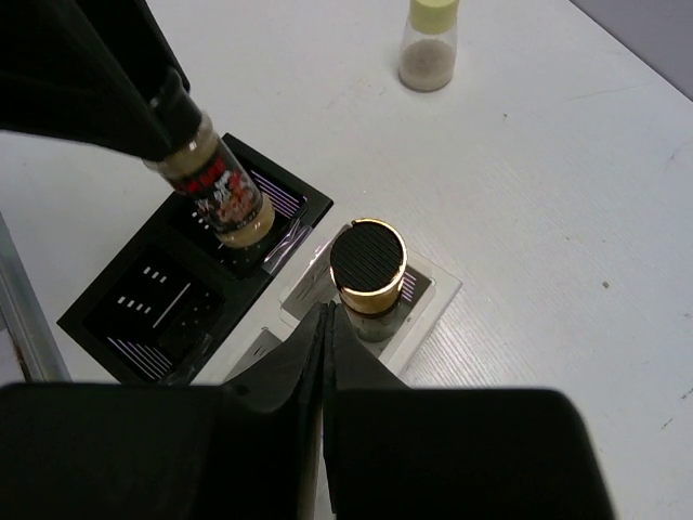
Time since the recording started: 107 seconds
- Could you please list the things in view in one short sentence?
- There are three small bottles, a black tray, a white tray and black gripper parts.
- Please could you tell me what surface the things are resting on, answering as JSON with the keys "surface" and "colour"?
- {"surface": "flat tabletop-like surface with a few marks", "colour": "white or pale grey"}
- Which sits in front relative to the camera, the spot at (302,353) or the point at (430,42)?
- the spot at (302,353)
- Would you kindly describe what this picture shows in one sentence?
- Black gripper parts are seen over a pale surface, with small bottles standing near or held above a black tray and a white one.
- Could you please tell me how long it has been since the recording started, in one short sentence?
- It has been 107 seconds since the recording started.
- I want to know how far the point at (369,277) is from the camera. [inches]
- 8.6 inches
